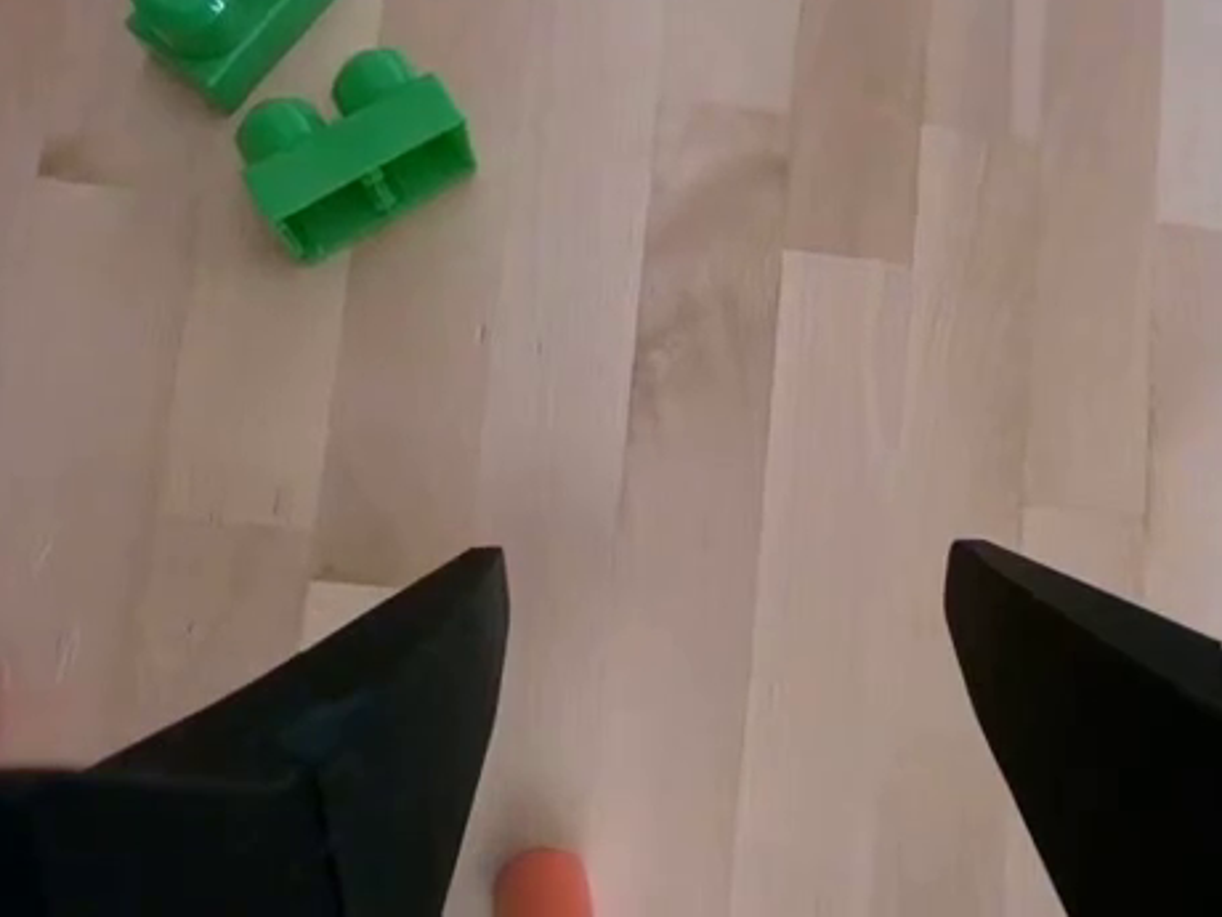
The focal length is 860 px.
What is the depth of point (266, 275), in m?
0.268
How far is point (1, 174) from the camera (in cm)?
26.0
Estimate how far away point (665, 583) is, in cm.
27.7
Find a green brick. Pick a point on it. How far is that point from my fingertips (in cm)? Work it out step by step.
Where the fingertips would meet: pixel (716, 587), depth ≈ 10.9 cm
Green brick: pixel (341, 174), depth ≈ 24.0 cm
Ahead = object depth − fingertip depth = 24.0 − 10.9 = 13.1 cm
Right of the fingertips ≈ -9.2 cm
Down from the fingertips ≈ -9.3 cm
Straight-line distance = √(ahead² + right² + down²) = √(13.1² + (-9.2)² + (-9.3)²) = 18.5 cm
